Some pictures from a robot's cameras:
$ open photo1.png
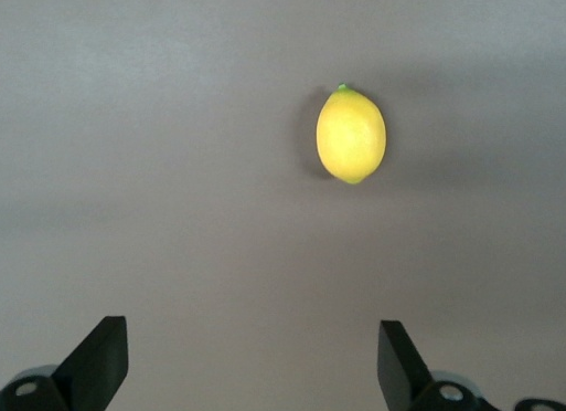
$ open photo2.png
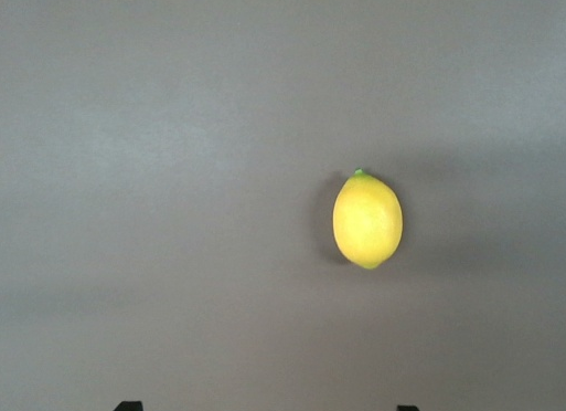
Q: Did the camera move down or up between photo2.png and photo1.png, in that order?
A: down
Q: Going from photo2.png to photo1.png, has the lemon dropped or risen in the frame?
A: risen
